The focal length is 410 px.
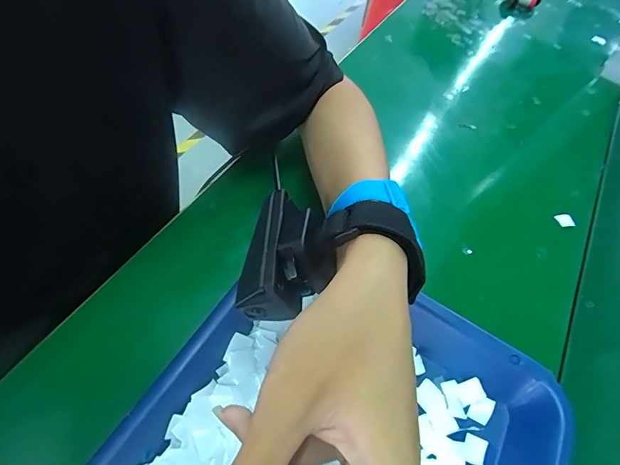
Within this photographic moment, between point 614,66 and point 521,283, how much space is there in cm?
46.0

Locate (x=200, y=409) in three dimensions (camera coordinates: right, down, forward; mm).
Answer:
(-68, 112, 261)

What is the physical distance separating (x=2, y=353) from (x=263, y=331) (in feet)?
0.539

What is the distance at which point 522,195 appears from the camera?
1.432 feet

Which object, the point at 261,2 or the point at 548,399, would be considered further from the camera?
the point at 548,399

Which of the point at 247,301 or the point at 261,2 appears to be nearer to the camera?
the point at 247,301

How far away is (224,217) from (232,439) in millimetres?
173

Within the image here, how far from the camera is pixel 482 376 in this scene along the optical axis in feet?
0.994

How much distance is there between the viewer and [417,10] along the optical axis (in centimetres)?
59.7

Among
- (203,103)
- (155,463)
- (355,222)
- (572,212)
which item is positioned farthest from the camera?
(572,212)

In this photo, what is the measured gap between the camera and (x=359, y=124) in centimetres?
29.8

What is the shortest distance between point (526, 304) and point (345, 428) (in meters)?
0.287

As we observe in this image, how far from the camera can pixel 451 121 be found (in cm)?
47.7

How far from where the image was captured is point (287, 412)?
5.73 inches

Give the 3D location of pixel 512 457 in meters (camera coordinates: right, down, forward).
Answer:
(0.149, 0.166, 0.291)

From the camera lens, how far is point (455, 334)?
0.303 m

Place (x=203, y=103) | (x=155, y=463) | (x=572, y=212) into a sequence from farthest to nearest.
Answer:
(x=572, y=212) > (x=203, y=103) > (x=155, y=463)

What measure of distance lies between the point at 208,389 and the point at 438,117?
0.388 meters

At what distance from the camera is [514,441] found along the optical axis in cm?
29.3

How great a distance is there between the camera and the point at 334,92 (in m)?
0.327

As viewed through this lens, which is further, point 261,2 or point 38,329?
point 38,329

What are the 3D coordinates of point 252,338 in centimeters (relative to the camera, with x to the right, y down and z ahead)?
(-4.0, 7.5, 29.0)

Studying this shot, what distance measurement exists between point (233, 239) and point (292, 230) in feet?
0.472
